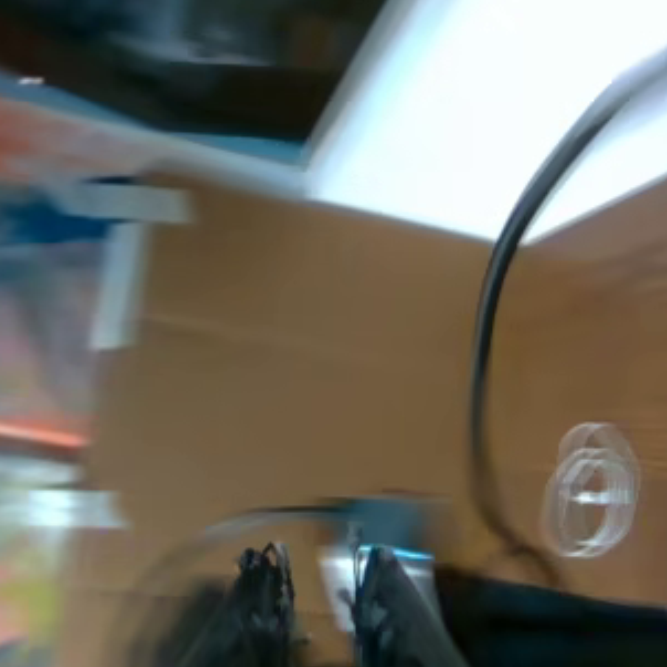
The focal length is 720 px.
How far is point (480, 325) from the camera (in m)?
1.14
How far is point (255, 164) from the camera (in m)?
1.10
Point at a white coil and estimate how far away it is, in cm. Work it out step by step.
Pixel: (593, 453)
Endpoints: (578, 556), (605, 424)
Size in the image = √((605 - 578)² + (556 - 424)²) = 135 px
True size ≈ 16.1 cm
Distance from the camera = focal length × true size / size in the image = 720 × 16.1 / 135 = 85.9 cm
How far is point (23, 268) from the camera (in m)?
1.02
